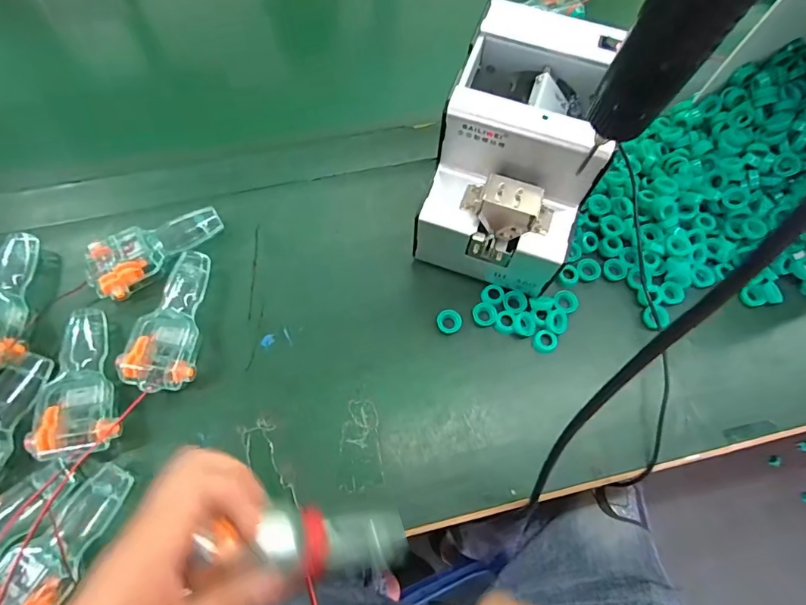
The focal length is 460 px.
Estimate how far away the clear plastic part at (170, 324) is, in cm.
40.7
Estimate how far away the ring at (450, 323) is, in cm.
42.1
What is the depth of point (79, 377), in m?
0.37
